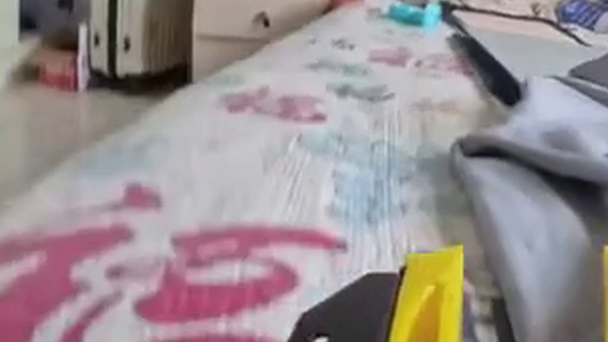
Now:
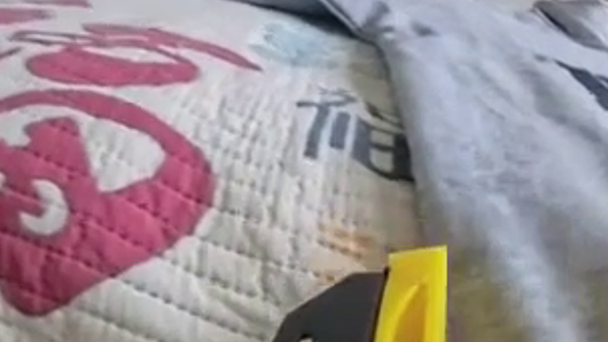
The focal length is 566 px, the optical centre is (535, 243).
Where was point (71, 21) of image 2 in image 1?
[157, 236]
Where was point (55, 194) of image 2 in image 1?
out of view
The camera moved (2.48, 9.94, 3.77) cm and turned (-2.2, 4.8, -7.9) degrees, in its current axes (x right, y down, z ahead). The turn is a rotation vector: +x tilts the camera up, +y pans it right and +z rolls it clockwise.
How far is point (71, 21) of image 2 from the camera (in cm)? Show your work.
Same point in image 1: (157, 236)
Lens distortion: too large to triangulate
Depth ≈ 30.5 cm
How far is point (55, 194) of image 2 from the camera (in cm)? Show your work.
Same point in image 1: out of view, so can't triangulate
Depth ≈ 22.1 cm
